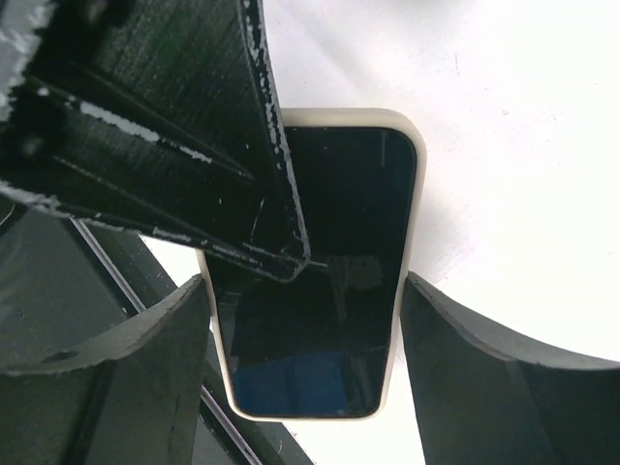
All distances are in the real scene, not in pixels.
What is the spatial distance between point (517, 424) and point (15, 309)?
306mm

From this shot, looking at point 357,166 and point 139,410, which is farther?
point 357,166

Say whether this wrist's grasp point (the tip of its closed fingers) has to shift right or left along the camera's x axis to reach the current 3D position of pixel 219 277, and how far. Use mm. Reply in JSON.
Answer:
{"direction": "left", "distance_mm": 31}

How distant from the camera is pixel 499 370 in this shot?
0.219 ft

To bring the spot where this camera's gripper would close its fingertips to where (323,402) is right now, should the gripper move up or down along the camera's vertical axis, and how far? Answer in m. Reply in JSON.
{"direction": "down", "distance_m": 0.055}

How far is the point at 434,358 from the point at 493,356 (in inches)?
1.33

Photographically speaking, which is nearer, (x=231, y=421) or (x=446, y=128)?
(x=446, y=128)

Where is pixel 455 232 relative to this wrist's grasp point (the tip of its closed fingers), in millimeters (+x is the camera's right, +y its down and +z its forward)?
(81, -21, 57)

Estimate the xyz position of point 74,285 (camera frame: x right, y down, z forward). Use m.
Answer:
(-0.157, 0.032, 0.249)

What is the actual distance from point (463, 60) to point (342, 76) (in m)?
0.067

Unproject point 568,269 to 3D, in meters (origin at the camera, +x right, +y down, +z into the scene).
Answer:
(0.135, 0.017, 0.196)

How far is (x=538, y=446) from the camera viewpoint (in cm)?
6.1

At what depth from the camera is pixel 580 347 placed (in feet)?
0.638

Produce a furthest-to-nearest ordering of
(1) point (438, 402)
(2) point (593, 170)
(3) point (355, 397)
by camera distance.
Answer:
(2) point (593, 170)
(3) point (355, 397)
(1) point (438, 402)

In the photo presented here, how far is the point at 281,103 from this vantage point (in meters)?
0.227

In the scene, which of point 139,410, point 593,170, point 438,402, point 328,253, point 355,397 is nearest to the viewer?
point 139,410

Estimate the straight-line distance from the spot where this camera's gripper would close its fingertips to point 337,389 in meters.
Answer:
0.052

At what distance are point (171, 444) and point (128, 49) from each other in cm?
9.2

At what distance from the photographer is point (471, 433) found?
8.0cm

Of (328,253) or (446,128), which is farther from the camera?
(446,128)

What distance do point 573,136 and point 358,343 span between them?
0.523 feet

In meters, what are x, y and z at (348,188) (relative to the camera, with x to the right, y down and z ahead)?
(0.012, -0.015, 0.118)

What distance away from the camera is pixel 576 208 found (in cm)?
19.6

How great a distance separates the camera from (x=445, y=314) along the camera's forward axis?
0.324ft

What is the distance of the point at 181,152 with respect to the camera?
0.087 metres

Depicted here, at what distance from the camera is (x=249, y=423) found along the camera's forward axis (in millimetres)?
231

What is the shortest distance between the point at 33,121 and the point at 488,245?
201 mm
